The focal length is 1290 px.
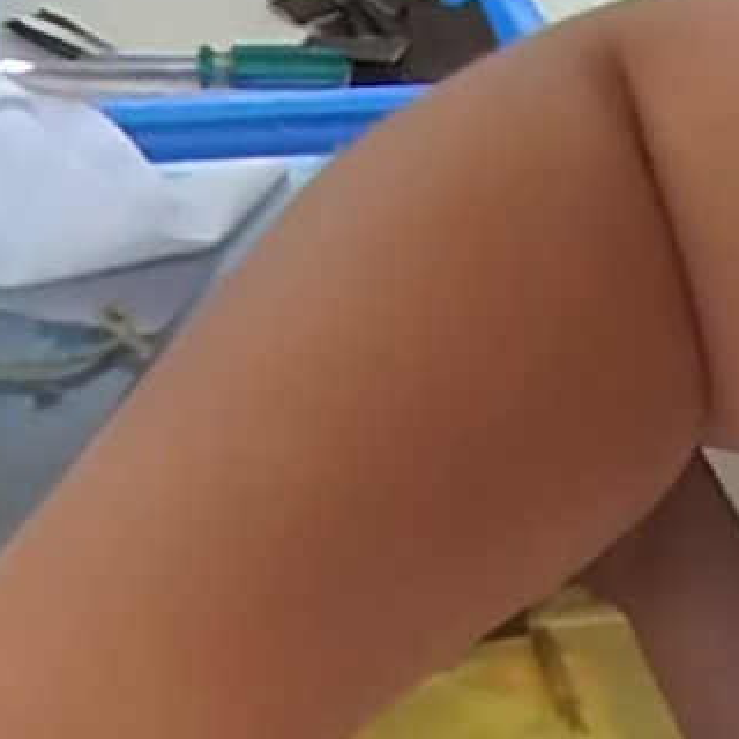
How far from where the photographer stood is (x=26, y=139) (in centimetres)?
38.3

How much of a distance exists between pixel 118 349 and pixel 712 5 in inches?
6.90

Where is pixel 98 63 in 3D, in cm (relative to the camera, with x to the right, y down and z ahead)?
(-10.2, -11.5, 48.1)

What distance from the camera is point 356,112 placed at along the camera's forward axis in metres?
0.445

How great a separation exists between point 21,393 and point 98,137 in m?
0.090

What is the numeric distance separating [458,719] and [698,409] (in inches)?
3.47

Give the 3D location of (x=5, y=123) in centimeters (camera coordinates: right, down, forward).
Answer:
(-11.0, -7.4, 38.3)

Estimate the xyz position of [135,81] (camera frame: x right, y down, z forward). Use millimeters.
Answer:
(-87, -107, 478)

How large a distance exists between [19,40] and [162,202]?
0.459ft

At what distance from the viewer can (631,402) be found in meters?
0.290

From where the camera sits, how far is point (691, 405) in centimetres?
29.8

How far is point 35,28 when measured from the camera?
49.4 cm

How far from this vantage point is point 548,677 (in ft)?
0.968

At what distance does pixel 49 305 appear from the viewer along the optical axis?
37.4cm

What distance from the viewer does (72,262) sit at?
0.375m

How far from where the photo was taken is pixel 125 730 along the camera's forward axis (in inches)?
6.93
